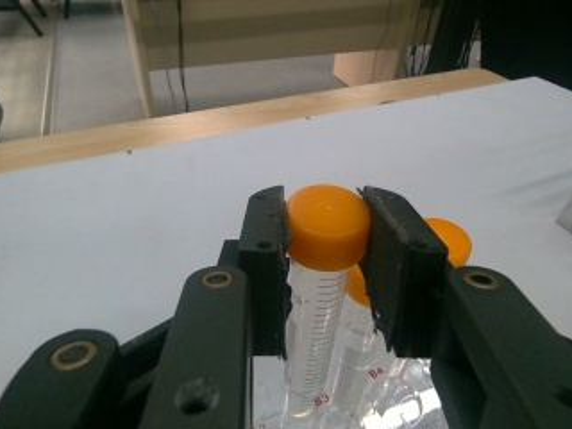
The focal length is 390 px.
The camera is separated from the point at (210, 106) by 1.96 m.
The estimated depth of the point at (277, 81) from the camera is 2.27 m.
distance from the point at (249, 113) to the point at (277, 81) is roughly 1.89 m
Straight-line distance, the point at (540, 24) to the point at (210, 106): 1.40 m.
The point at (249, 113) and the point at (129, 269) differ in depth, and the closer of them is the point at (129, 269).
